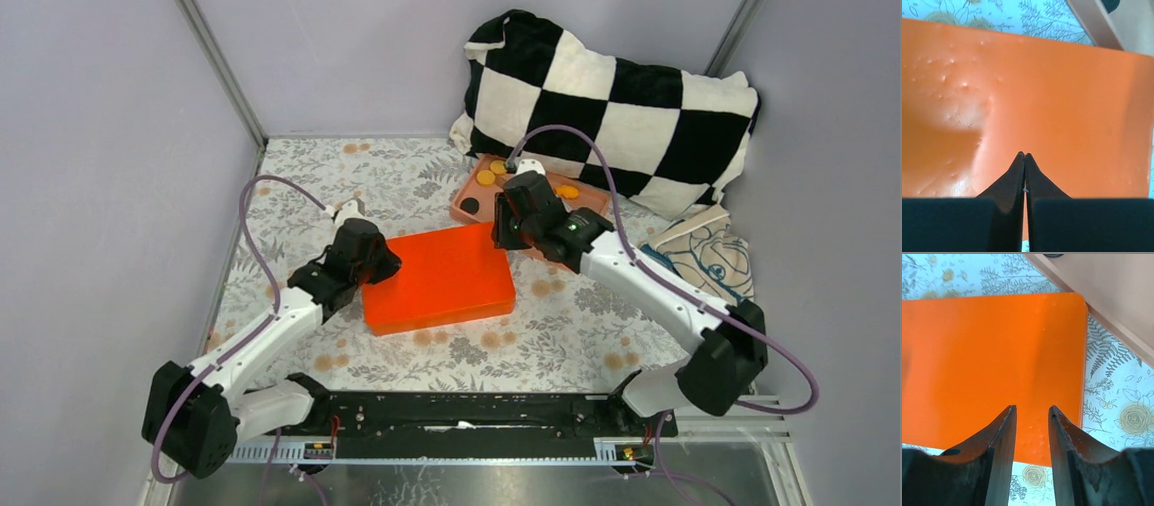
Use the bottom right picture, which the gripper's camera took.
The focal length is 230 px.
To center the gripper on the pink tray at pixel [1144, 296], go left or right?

right

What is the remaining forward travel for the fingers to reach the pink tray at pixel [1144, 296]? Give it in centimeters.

18.4 cm

